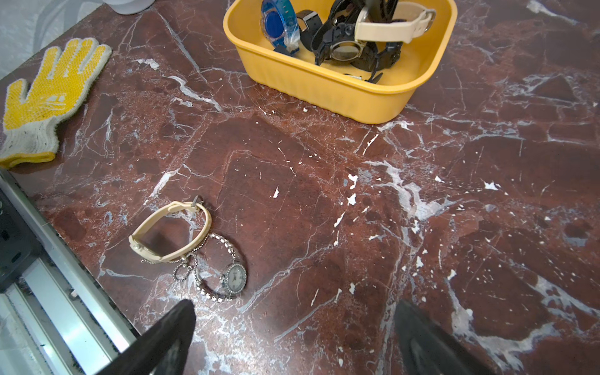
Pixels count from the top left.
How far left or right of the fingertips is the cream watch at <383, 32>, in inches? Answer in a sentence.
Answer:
With respect to the gripper tips, the lateral displacement of the cream watch at <383, 32> is 3.5 in to the right.
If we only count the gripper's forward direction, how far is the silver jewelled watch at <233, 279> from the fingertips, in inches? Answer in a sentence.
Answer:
The approach-axis offset between the TCP and the silver jewelled watch at <233, 279> is 3.0 in.
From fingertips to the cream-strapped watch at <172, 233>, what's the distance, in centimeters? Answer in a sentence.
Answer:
Measured from the fingertips, the cream-strapped watch at <172, 233> is 19.3 cm away.
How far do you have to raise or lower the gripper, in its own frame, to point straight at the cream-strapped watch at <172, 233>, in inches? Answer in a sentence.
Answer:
In gripper coordinates, the vertical correction needed to align with the cream-strapped watch at <172, 233> is 2.3 in down.
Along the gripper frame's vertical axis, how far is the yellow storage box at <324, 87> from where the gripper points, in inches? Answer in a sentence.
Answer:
The TCP, moving up or down in the gripper's frame to center on the yellow storage box at <324, 87>, needs to go 3.0 in up.
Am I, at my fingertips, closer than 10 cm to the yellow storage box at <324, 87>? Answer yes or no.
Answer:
No
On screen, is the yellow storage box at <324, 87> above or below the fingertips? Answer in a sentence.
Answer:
In the frame, the yellow storage box at <324, 87> is above the fingertips.
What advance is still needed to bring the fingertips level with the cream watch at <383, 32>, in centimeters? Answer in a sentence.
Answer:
The cream watch at <383, 32> lies ahead of the gripper tips, along the gripper axis, by 19.1 cm.
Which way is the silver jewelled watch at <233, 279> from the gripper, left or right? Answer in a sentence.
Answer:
To center on the silver jewelled watch at <233, 279>, the arm must translate left.
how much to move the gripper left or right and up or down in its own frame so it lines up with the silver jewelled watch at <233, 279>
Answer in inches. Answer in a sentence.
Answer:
In the gripper's frame, pointing the fingers straight at the silver jewelled watch at <233, 279> calls for a shift of 2.2 in to the left and 2.7 in down.
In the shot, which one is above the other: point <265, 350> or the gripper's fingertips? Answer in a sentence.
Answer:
In the shot, the gripper's fingertips are above point <265, 350>.
